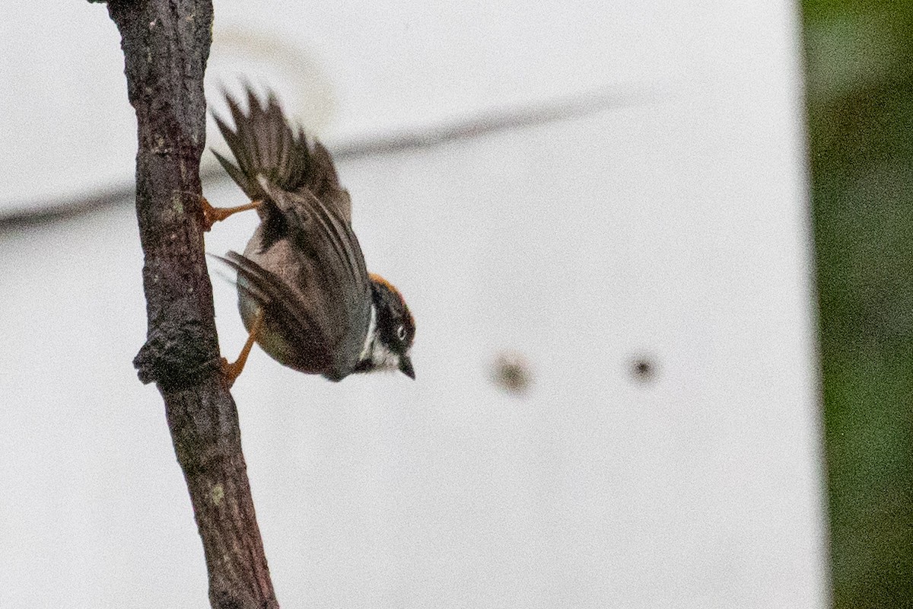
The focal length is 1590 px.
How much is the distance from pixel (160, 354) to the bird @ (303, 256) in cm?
7.6
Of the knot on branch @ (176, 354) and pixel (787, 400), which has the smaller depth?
knot on branch @ (176, 354)
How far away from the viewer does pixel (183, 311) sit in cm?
37.7
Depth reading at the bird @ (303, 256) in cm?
44.0
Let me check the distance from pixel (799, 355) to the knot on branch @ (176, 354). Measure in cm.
25.9
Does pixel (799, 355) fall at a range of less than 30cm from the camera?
no
